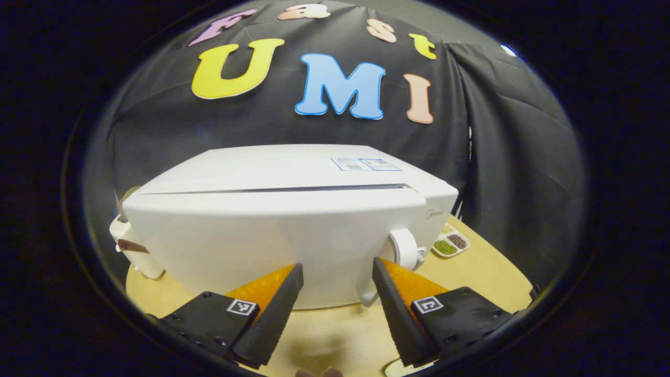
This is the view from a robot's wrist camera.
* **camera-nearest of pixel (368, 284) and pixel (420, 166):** Pixel (368, 284)
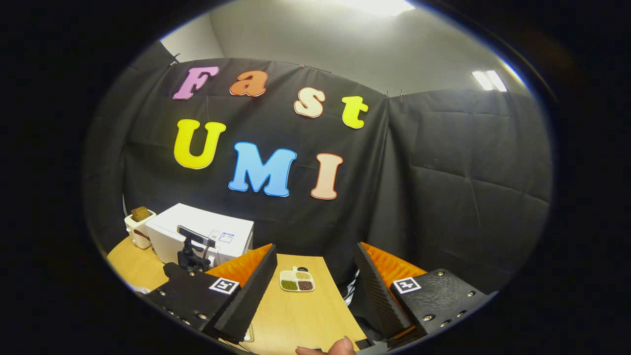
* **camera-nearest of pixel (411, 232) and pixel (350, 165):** Pixel (411, 232)
